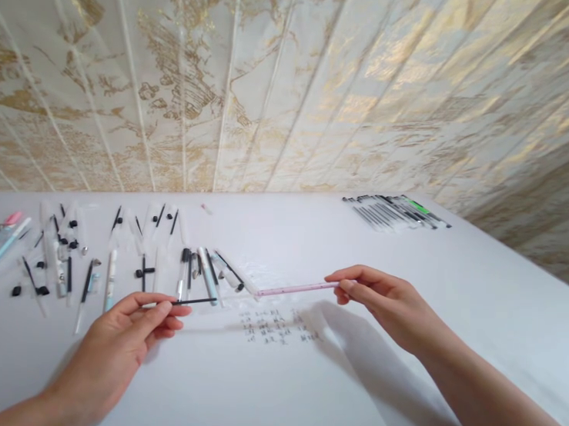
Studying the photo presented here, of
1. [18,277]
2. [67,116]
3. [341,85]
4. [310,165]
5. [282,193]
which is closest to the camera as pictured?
[18,277]

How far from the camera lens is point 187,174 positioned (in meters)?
0.464

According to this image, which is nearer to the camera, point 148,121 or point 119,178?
point 148,121

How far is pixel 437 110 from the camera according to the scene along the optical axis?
533mm

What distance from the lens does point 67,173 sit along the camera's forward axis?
14.70 inches

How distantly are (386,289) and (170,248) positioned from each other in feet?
1.003

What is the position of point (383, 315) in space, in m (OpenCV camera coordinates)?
(0.100, 0.145, 0.301)

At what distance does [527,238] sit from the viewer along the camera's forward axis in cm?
114.7

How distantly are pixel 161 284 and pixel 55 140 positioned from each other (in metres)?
0.355

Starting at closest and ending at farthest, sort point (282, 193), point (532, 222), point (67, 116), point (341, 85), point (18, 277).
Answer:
point (18, 277) < point (67, 116) < point (341, 85) < point (282, 193) < point (532, 222)

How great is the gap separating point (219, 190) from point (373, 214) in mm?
373

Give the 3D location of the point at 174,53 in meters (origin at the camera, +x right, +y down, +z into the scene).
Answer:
(-0.139, -0.273, 0.273)

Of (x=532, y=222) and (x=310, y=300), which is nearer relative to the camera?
(x=310, y=300)

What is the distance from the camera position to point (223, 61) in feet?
1.003

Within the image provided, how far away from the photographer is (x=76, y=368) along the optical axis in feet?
0.576

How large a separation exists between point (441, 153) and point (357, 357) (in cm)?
62.9

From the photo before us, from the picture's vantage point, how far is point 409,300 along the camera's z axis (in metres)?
0.309

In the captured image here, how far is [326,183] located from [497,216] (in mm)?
821

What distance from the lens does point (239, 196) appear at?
1.837ft

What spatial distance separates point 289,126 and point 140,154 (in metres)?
0.279

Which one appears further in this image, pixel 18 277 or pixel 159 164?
pixel 159 164

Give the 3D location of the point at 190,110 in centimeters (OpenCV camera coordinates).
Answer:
(-14.6, -21.5, 34.7)

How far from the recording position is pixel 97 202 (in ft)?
1.333
